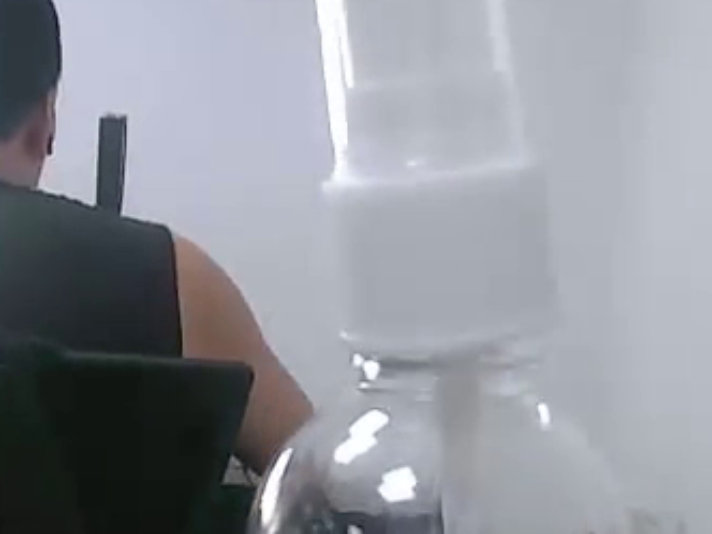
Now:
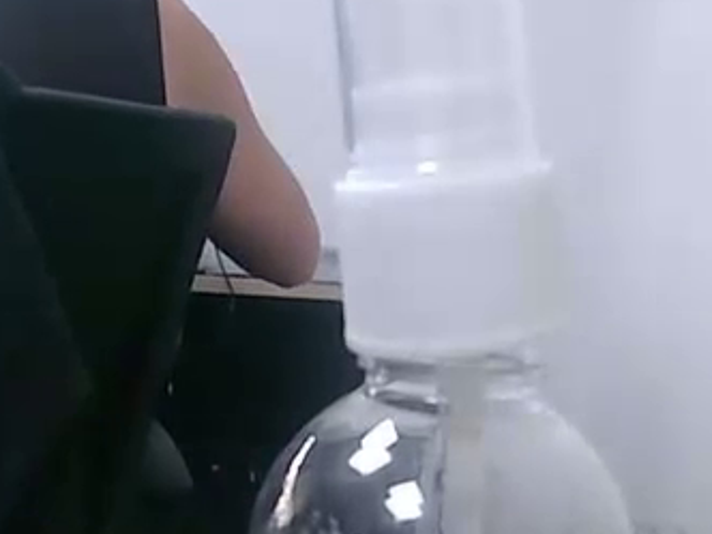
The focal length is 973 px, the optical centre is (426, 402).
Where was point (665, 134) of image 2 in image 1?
[654, 383]
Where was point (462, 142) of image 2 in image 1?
moved
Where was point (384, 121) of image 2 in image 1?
moved
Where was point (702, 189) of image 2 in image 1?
[691, 436]
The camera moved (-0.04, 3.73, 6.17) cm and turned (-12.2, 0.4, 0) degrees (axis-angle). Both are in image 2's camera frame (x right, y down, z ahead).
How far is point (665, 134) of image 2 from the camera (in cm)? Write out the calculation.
Same point in image 1: (654, 383)
Lens distortion: small
Without the rotation = (654, 383) rotated by (12.2, -0.4, 0) degrees = (653, 172)
Shift in y = 172 - 134 = 38 px
Pixels from centre = 172 - 402 = -230 px
Depth = (focal length · move down - pixels from centre · move ahead) / shift = (973 · 3.73 - (-230) · 6.17) / 38 = (3629.29 - (-1419.1)) / 38 = 5048.39 / 38 = 132.9 cm
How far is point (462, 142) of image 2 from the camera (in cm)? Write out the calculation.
Same point in image 1: it moved, so can't triangulate
Depth ≈ 9.2 cm
